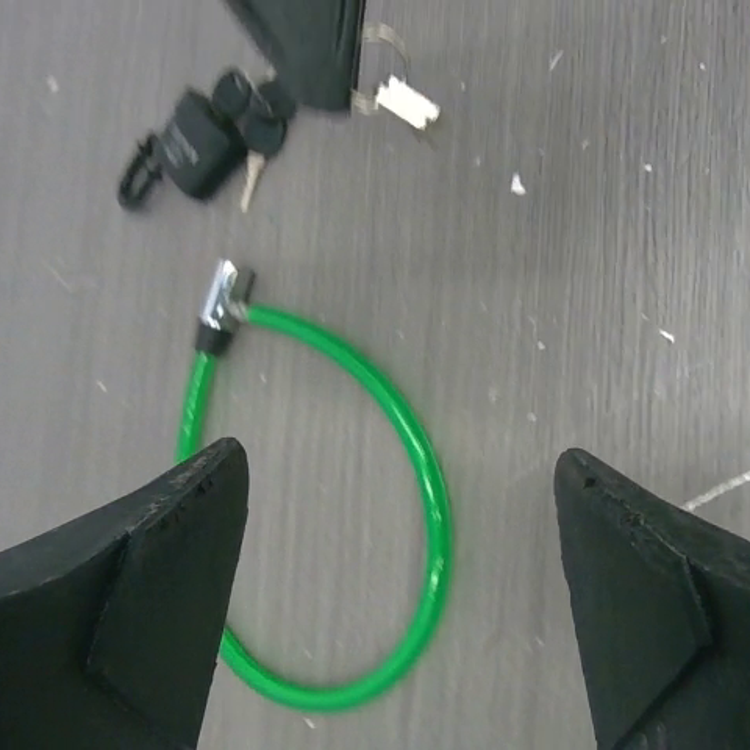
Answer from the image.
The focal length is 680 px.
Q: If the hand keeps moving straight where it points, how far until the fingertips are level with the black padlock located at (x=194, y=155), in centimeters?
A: 29.3 centimeters.
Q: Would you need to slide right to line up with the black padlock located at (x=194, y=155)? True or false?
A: False.
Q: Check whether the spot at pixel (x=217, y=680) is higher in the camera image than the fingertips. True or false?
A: False.
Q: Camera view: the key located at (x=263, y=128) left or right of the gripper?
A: Left.
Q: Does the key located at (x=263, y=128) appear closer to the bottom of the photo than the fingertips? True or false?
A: False.
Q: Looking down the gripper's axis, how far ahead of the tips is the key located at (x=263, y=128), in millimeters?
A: 302 millimeters.
